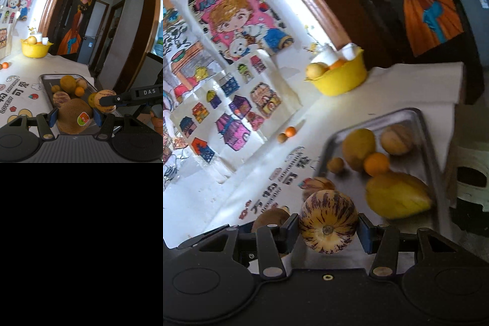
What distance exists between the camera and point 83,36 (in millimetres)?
1421

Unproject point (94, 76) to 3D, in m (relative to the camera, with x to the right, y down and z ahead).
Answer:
(0.322, -0.113, 2.269)

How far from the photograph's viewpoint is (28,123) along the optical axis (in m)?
0.076

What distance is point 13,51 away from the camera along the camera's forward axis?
419 millimetres

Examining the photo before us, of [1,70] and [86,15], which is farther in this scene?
[86,15]

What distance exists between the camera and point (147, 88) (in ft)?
0.374

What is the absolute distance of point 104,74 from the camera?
1659mm

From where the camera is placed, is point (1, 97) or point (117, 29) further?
point (117, 29)

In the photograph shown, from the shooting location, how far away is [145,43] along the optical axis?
0.660 meters

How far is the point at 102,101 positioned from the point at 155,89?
100 mm

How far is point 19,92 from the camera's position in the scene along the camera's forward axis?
0.238m

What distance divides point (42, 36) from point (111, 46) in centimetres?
135.5

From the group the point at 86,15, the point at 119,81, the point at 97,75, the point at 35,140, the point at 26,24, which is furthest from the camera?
the point at 97,75

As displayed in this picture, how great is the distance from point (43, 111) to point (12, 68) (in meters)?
0.286

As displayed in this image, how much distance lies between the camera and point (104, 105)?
170 mm

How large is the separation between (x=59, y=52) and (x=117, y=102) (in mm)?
981

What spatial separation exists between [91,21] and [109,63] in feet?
4.512

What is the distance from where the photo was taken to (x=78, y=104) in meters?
0.136

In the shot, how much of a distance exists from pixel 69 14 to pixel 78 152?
1.074 meters

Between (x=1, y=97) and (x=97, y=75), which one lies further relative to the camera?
(x=97, y=75)

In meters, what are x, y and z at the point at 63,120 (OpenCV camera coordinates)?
(-0.024, 0.054, 0.119)

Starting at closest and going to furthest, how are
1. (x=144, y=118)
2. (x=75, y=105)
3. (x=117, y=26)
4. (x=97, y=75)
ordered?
(x=75, y=105), (x=144, y=118), (x=117, y=26), (x=97, y=75)

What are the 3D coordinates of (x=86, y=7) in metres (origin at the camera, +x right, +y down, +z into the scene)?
(0.095, -1.062, 1.024)
